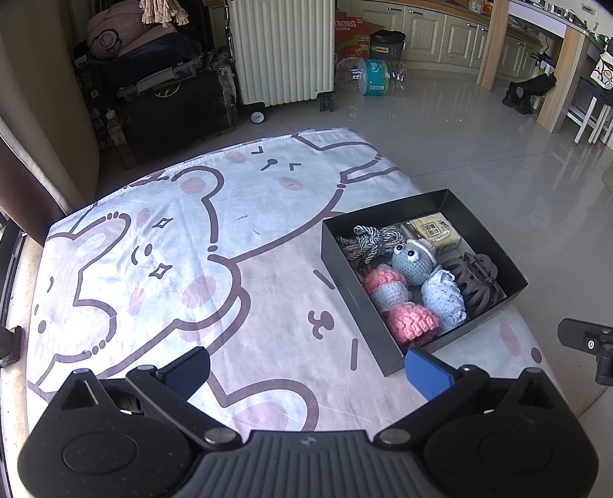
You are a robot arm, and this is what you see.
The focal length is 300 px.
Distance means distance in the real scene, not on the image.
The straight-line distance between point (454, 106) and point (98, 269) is 1490 mm.
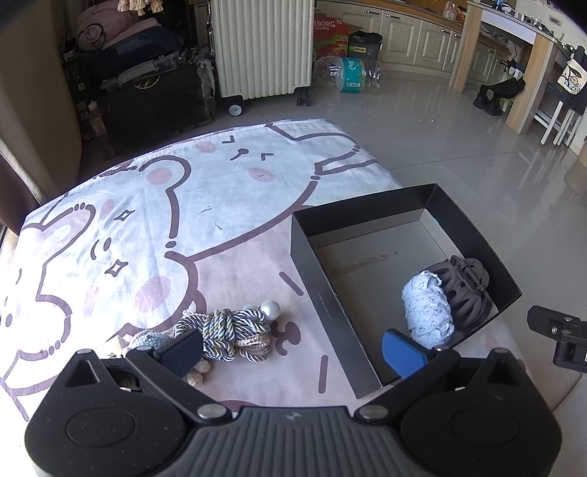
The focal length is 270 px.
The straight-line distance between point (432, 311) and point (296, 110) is 913 mm.
